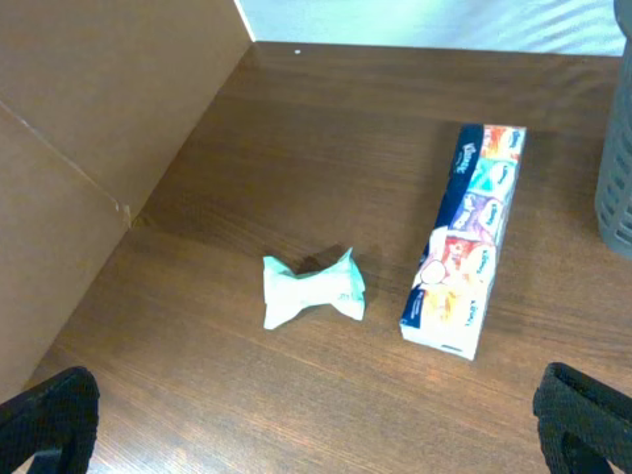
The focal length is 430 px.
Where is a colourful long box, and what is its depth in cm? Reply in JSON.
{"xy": [444, 311], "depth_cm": 40.7}
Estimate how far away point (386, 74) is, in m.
0.673
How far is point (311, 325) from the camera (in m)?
0.496
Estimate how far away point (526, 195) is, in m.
0.507
